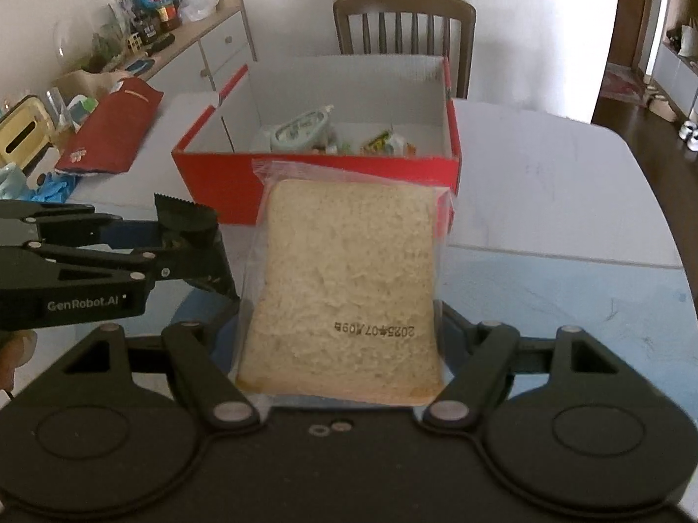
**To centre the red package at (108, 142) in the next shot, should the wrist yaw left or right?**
left

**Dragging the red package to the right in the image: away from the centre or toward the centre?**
toward the centre

